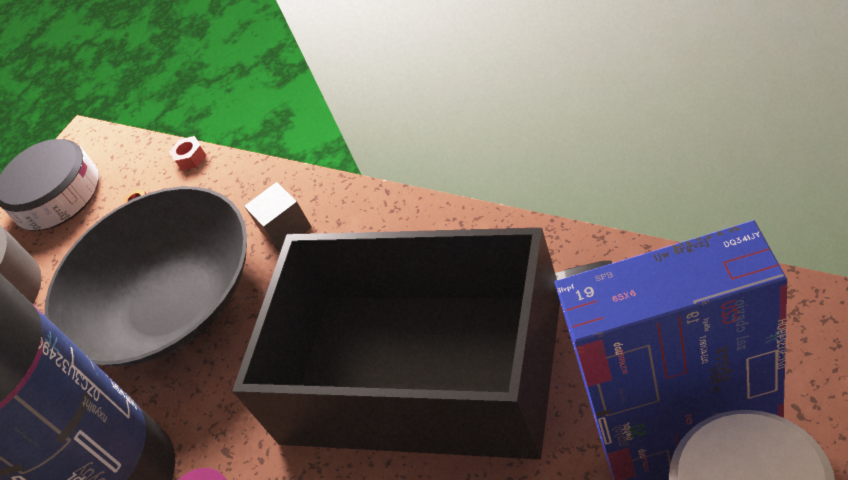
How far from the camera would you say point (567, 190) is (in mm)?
1171

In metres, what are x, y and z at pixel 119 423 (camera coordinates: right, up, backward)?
(-0.185, -0.112, -0.563)

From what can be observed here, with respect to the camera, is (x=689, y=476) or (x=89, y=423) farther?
(x=89, y=423)

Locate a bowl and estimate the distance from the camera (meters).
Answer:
(149, 275), 0.734 meters

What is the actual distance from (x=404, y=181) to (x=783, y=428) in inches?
38.44

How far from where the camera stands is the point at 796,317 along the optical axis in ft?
1.834

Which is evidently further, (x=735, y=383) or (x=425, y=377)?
(x=425, y=377)

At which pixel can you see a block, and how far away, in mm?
(277, 215), 695 mm

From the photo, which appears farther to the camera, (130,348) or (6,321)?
(130,348)

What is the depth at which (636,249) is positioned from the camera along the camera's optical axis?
62.3 centimetres

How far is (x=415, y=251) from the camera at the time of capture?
0.602 metres

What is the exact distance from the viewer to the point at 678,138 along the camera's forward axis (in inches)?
39.45

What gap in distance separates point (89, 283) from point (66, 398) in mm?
219

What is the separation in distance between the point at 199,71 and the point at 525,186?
4.928 ft

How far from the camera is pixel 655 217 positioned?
1130 millimetres

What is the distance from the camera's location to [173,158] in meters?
0.803

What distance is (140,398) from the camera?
2.175ft

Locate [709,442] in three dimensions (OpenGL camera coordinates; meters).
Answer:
(0.123, -0.087, -0.398)

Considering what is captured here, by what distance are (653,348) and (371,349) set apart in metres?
0.268
